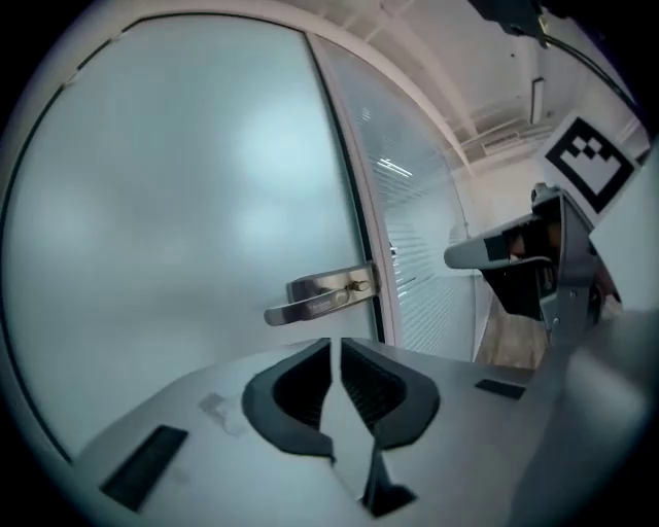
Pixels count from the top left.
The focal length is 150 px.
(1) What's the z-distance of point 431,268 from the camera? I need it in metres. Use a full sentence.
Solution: Point 431,268 has a depth from the camera of 0.541 m.
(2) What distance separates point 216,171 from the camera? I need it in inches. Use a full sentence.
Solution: Seen from the camera, point 216,171 lies at a depth of 7.3 in.
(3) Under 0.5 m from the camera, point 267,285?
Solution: Yes
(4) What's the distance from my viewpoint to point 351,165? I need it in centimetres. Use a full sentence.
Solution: Point 351,165 lies at roughly 32.3 cm from the camera.
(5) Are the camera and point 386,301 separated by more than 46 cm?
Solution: No
